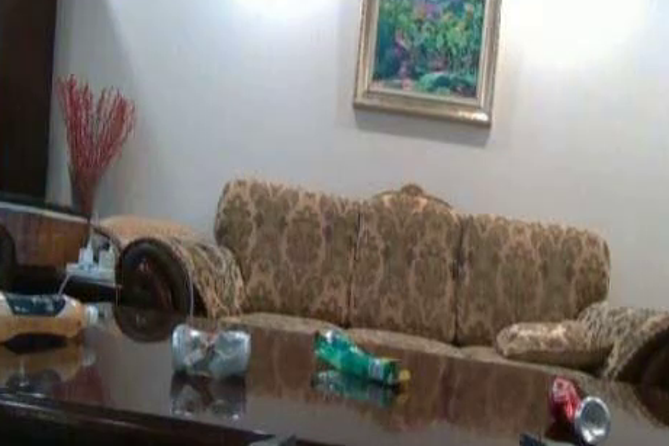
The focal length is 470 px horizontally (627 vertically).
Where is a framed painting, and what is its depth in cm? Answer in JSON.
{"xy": [430, 13], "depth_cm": 270.8}
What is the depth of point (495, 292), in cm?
235.7
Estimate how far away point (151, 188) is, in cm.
277.8
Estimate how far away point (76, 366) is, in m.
0.734
